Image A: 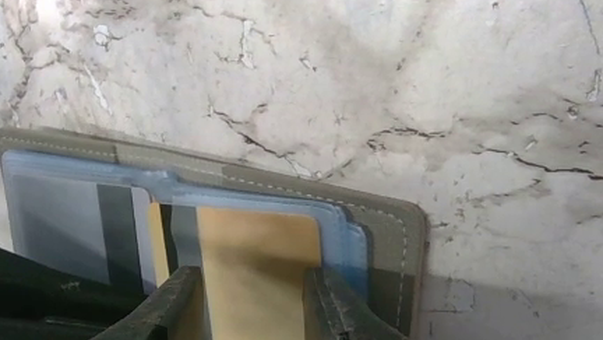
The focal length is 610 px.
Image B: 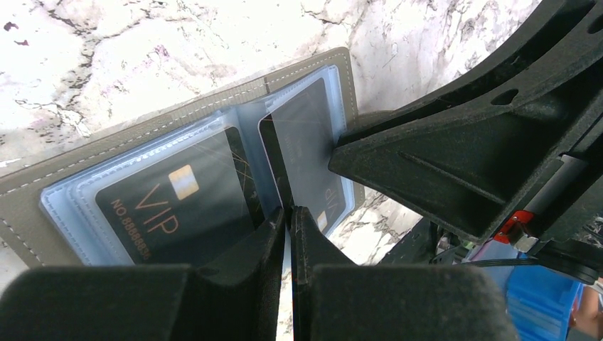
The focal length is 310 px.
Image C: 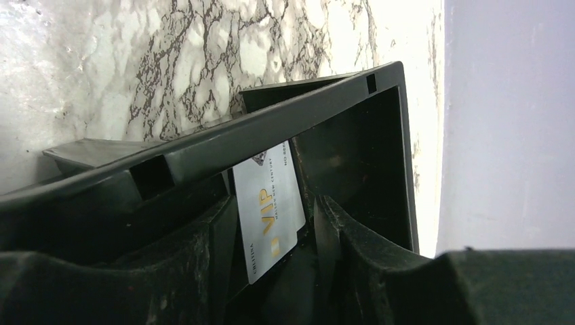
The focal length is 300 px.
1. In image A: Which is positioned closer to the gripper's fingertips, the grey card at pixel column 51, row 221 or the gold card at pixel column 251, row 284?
the gold card
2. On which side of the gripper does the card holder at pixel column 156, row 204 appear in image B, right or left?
left
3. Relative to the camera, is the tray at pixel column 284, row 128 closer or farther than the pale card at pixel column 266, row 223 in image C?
closer
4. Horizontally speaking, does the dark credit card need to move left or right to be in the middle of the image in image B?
right
